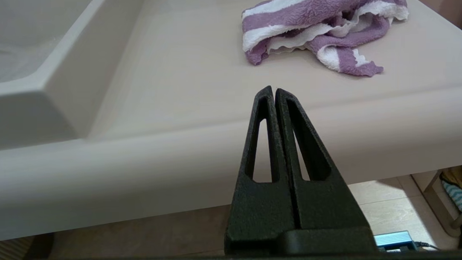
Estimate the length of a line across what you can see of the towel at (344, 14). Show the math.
True size ≈ 18.4 cm
Opposite edges: (242, 14), (408, 14)
Size in the image = 408 - 242 = 166 px
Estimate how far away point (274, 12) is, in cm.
26.9
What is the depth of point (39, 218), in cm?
22.1
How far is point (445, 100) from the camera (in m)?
0.225
